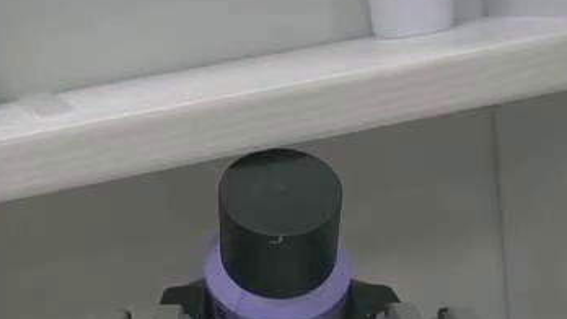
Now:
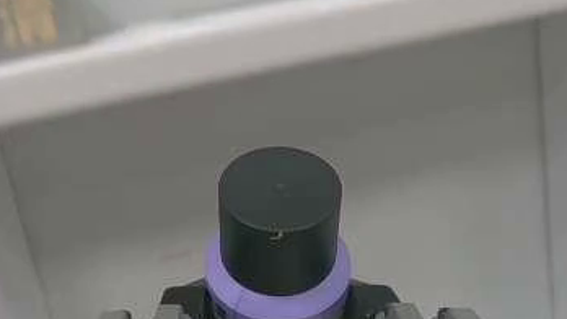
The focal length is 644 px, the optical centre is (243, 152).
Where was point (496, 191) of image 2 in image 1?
[450, 280]
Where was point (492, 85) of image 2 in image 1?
[444, 163]
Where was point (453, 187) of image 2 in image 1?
[401, 276]
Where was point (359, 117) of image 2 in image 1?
hidden
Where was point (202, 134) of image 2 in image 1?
[112, 216]
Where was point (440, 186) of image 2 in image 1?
[386, 274]
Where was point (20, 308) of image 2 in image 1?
out of view
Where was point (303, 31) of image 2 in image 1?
[178, 129]
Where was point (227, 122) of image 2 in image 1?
[140, 204]
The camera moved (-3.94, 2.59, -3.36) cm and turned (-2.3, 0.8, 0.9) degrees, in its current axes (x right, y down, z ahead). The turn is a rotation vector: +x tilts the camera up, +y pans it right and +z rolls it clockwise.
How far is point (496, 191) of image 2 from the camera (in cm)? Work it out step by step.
Match in image 1: (450, 280)
Lens distortion: small
Without the rotation = (450, 280) rotated by (2.3, -0.8, -0.9) degrees = (440, 250)
Disparity in y = 250 - 191 = 59 px
Pixels from centre = 250 - 152 = 98 px
Depth = (focal length * move down - pixels from centre * move ahead) / disparity = (644 * 2.59 - 98 * (-3.36)) / 59 = (1667.96 - (-329.28)) / 59 = 1997.24 / 59 = 33.9 cm
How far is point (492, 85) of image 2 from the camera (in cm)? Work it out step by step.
Match in image 1: (444, 163)
Lens distortion: small
Without the rotation = (444, 163) rotated by (2.3, -0.8, -0.9) degrees = (434, 134)
Disparity in x = 434 - 492 = -58 px
Pixels from centre = 434 - 243 = 191 px
Depth = (focal length * move right - pixels from centre * move ahead) / disparity = (644 * (-3.94) - 191 * (-3.36)) / (-58) = (-2537.36 - (-641.76)) / (-58) = -1895.6 / (-58) = 32.7 cm
